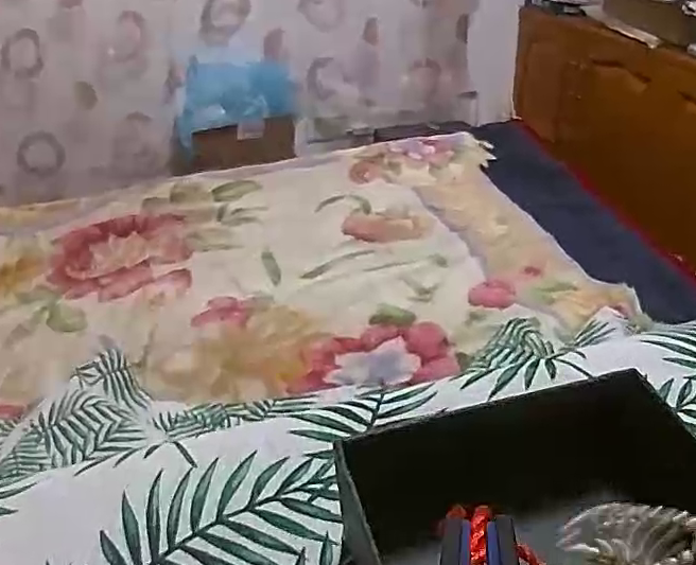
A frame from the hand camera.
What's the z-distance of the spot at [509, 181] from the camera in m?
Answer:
Roughly 1.27 m from the viewpoint.
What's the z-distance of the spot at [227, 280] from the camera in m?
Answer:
Roughly 1.00 m from the viewpoint.
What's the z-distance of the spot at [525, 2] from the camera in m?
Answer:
Roughly 2.12 m from the viewpoint.
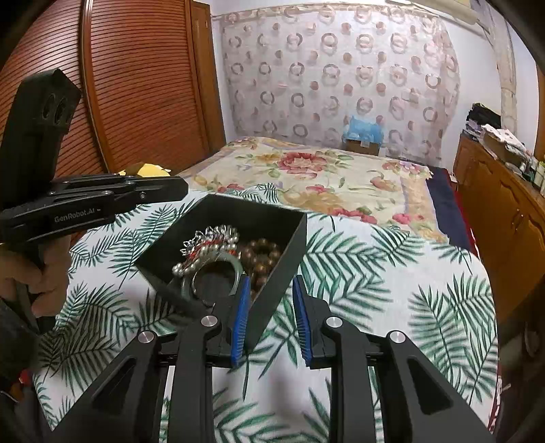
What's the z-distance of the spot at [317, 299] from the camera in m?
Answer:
Roughly 0.10 m from the viewpoint.
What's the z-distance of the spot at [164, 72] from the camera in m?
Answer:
Roughly 0.80 m from the viewpoint.
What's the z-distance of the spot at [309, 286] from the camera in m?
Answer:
Roughly 0.20 m from the viewpoint.
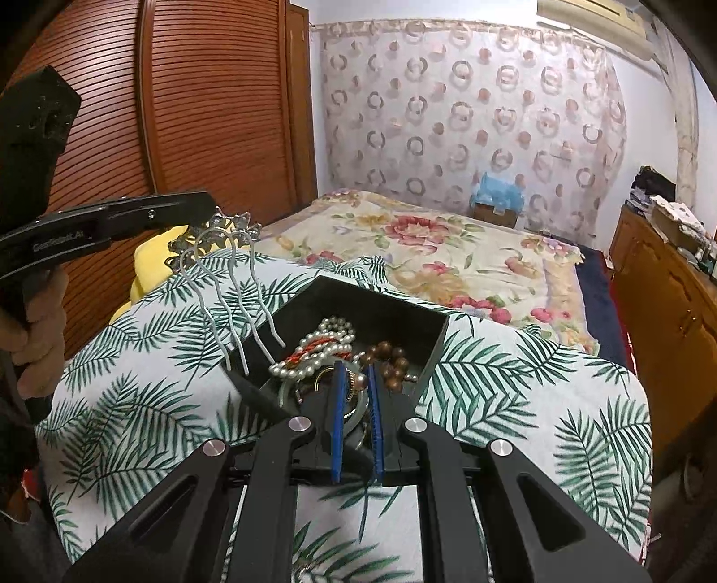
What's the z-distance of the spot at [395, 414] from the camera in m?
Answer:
Roughly 0.09 m from the viewpoint.
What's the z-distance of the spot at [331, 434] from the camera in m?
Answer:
Roughly 0.08 m from the viewpoint.
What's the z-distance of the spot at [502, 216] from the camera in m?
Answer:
Roughly 1.54 m from the viewpoint.
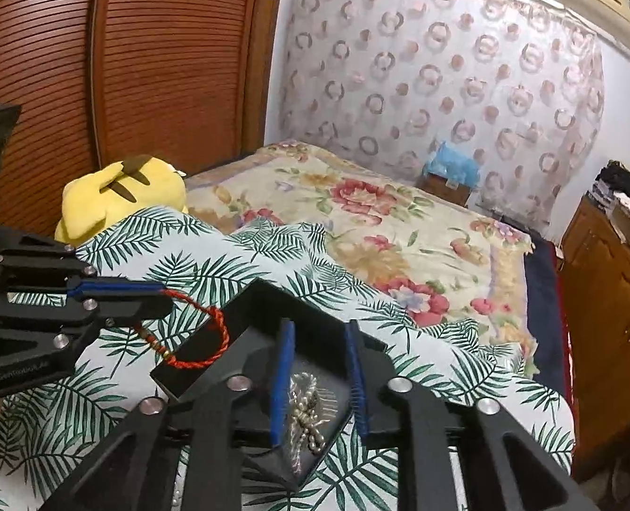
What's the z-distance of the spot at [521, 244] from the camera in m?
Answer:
Roughly 1.04 m from the viewpoint.
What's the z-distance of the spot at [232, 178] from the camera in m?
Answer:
Roughly 1.03 m from the viewpoint.
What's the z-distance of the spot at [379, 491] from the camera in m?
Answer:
Roughly 0.16 m from the viewpoint.
